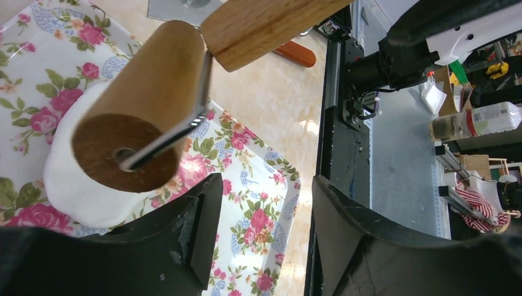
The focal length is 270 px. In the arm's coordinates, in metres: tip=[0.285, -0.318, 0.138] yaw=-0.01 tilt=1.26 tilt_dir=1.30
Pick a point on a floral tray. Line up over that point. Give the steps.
Floral tray: pixel (68, 49)
Where the gripper would land: (179, 199)
Error right in the picture ≈ -0.103 m
Error up in the picture ≈ 0.105 m
Picture right, in the arm's axes = (cos(yaw), sin(yaw)) = (cos(-0.01), sin(-0.01)) = (1.000, -0.010)
Picture up, in the arm's axes = (-sin(yaw), cos(yaw)) = (0.010, 1.000)
Move = error right · picture right + error up · picture up = -0.103 · (1.000, -0.010) + 0.105 · (0.010, 1.000) = (-0.102, 0.106) m
Goal = tip + move = (0.285, -0.318) + (-0.102, 0.106) = (0.183, -0.212) m
Distance to move = √((-0.102)² + 0.106²) = 0.147 m
Lined up already (within 0.02 m)? 0.147 ≥ 0.02, so no
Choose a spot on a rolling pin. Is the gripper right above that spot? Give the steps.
Rolling pin: pixel (149, 101)
Where the gripper would land: (179, 199)
Error right in the picture ≈ -0.078 m
Error up in the picture ≈ 0.007 m
Picture right, in the arm's axes = (cos(yaw), sin(yaw)) = (cos(-0.01), sin(-0.01)) = (1.000, -0.010)
Picture up, in the arm's axes = (-sin(yaw), cos(yaw)) = (0.010, 1.000)
Move = error right · picture right + error up · picture up = -0.078 · (1.000, -0.010) + 0.007 · (0.010, 1.000) = (-0.078, 0.008) m
Goal = tip + move = (0.285, -0.318) + (-0.078, 0.008) = (0.207, -0.310) m
Distance to move = √((-0.078)² + 0.008²) = 0.078 m
Lined up (within 0.02 m)? 0.078 ≥ 0.02, so no
